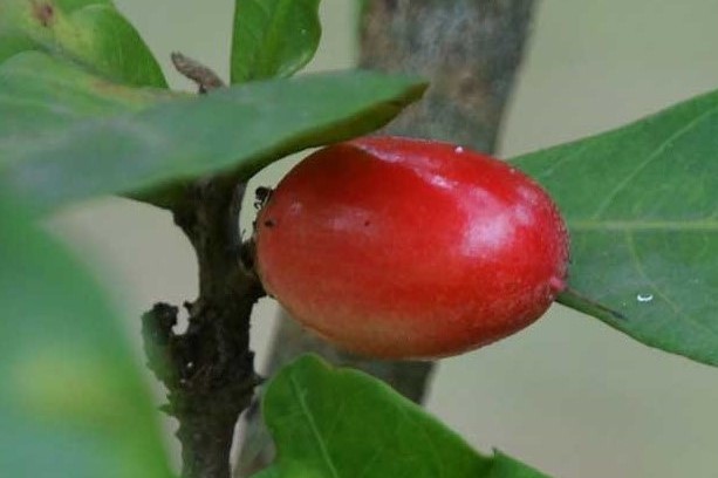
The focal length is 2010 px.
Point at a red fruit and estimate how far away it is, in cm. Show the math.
Pixel: (410, 247)
Edge pixels: (255, 238), (565, 259)
Apparent size = sqrt((565 - 255)^2 + (259 - 238)^2) = 311 px
True size ≈ 2.2 cm
Distance from the camera = focal length * true size / apparent size = 2010 * 2.2 / 311 = 14.2 cm
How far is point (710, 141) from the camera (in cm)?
18.0
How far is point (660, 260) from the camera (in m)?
0.174
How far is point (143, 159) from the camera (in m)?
0.108
